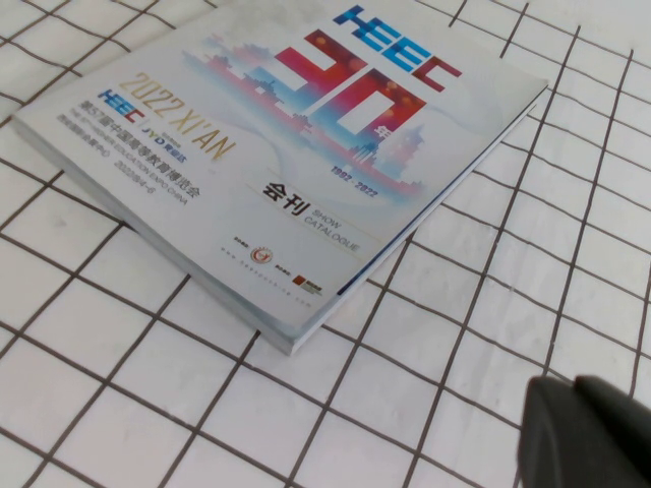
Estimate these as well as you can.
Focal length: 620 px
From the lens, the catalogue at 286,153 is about 36.6 centimeters away.
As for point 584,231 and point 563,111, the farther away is point 563,111.
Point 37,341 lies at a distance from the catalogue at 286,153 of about 16.9 centimeters.
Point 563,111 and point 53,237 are 35.5 centimeters apart.
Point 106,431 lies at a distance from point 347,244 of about 14.9 centimeters.
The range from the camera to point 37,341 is 28.6 centimeters.
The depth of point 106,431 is 26.9 centimeters.
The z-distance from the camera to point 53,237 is 31.6 centimeters.
